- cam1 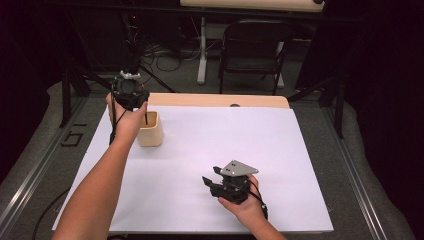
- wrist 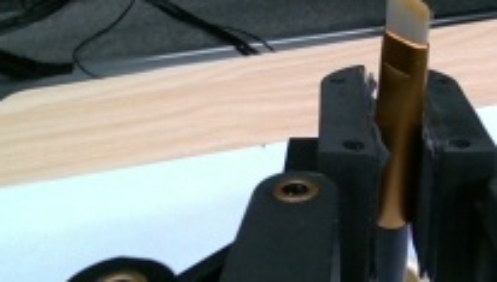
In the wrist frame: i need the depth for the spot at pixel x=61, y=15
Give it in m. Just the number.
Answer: 1.50
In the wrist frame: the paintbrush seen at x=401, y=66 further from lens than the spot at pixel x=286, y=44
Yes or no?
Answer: No.
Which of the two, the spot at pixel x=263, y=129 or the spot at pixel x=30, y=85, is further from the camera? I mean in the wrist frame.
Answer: spot at pixel x=30, y=85
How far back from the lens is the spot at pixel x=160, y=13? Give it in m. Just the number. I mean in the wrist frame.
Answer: 1.45
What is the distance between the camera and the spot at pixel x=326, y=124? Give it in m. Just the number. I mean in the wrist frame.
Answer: 0.09
